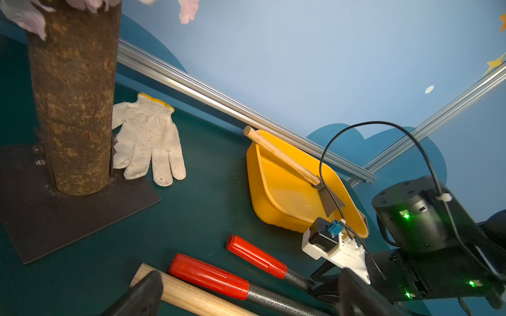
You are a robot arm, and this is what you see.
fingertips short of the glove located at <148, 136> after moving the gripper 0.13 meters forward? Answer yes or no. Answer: yes
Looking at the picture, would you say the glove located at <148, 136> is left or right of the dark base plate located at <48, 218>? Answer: right
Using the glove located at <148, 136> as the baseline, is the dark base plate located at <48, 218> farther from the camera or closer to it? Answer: closer
